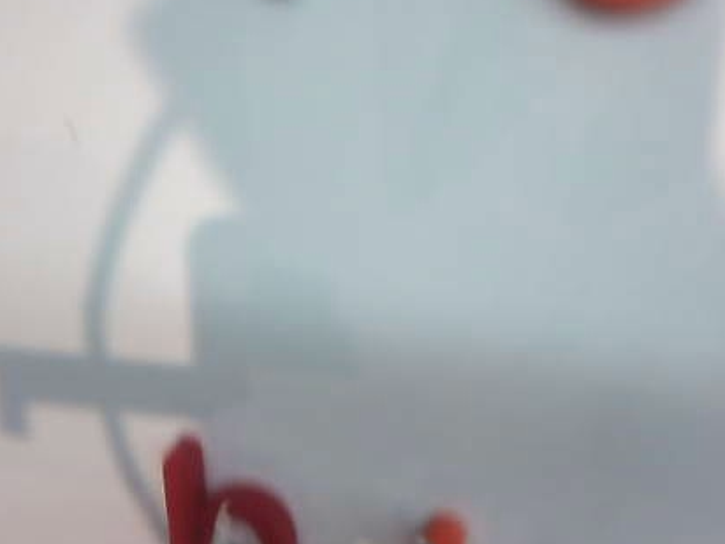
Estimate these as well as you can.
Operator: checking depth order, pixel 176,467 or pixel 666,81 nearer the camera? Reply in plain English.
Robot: Between pixel 176,467 and pixel 666,81, the one that comes first in depth is pixel 666,81.
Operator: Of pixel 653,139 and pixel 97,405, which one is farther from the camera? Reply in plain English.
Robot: From the camera's viewpoint, the farther of pixel 97,405 and pixel 653,139 is pixel 97,405.
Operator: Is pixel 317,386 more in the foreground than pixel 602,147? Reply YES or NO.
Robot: NO.
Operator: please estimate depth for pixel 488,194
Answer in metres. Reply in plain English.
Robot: Along the camera's viewing axis, pixel 488,194 is 0.122 m out.
